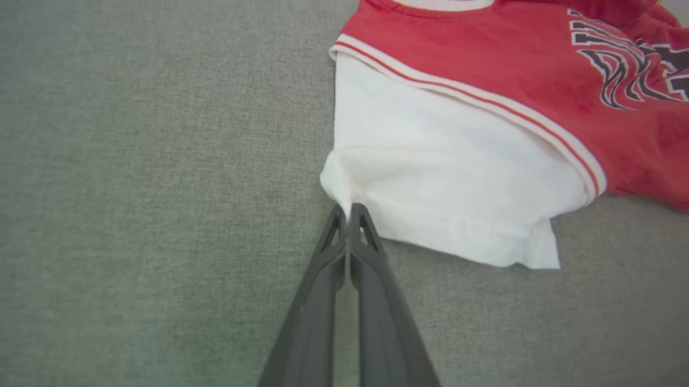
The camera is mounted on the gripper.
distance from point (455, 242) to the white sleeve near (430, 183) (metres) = 0.029
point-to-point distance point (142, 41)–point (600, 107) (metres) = 0.258
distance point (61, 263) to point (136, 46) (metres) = 0.108
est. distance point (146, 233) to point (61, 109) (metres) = 0.072
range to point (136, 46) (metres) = 0.125
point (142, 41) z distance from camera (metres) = 0.127
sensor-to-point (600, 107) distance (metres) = 0.148
